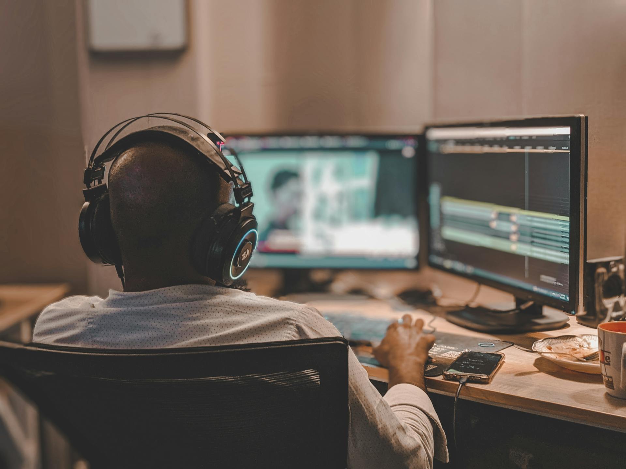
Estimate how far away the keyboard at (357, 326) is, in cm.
152.7
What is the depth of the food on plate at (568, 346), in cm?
126.0
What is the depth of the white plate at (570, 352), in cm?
119.2
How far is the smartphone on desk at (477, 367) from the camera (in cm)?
119.9
